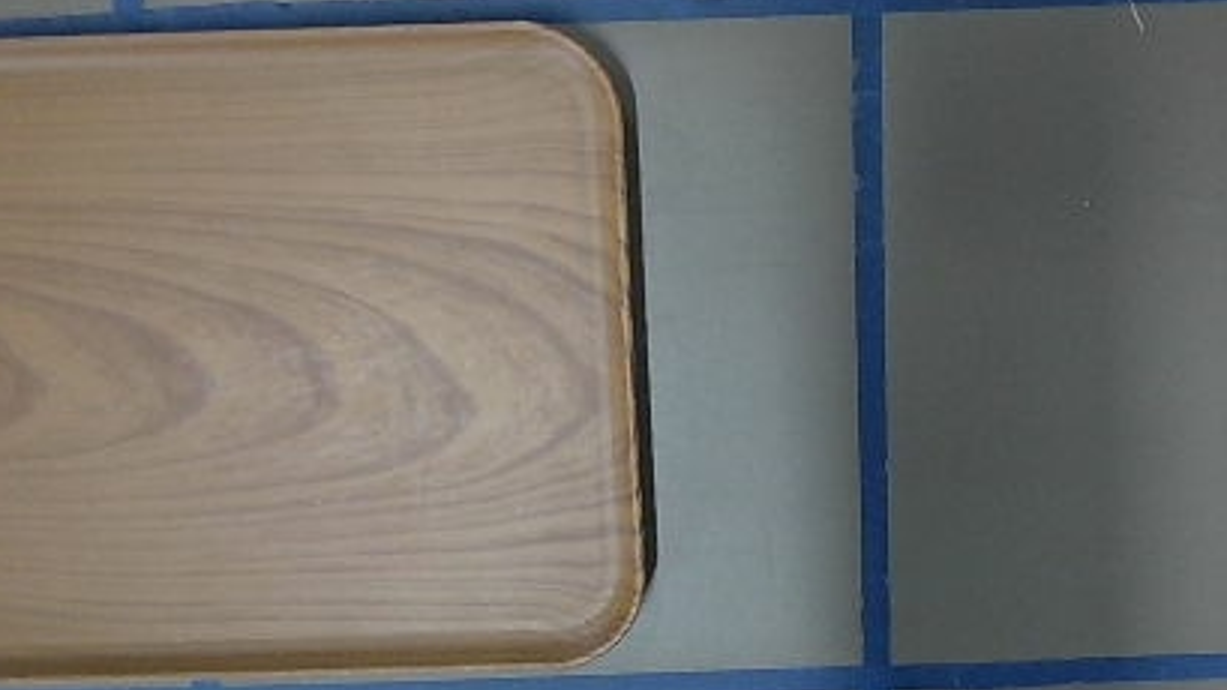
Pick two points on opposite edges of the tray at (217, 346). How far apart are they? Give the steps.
Physical size ≈ 22.4 cm
Edges: (202, 34), (221, 669)
Size in the image = √((221 − 202)² + (669 − 34)²) = 635 px
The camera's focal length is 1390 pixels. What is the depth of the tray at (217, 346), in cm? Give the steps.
Depth = focal length × physical size / size in the image = 1390 × 22.4 / 635 = 49.0 cm
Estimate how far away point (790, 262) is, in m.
0.47
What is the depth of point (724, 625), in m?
0.49
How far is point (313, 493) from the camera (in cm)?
48.4
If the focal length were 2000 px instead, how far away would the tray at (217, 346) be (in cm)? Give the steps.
Depth = focal length × physical size / size in the image = 2000 × 22.4 / 635 = 70.6 cm
